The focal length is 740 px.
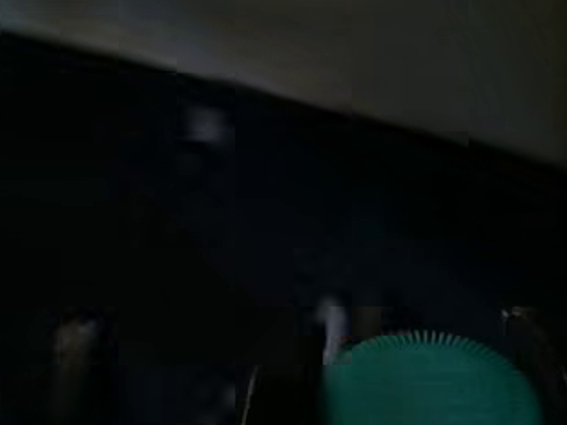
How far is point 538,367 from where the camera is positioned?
0.091 metres

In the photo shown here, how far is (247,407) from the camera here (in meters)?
0.087

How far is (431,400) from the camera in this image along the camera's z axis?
0.289 feet

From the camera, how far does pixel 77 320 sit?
78.1 cm

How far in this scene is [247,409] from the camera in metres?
0.087

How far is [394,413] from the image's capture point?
0.087m
